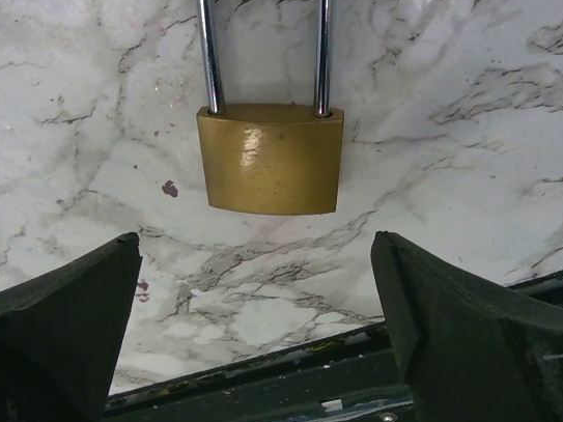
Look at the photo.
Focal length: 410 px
Input: How far is it from the fingertips to the brass padlock in centimetres? Format: JSON
Output: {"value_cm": 3.5}
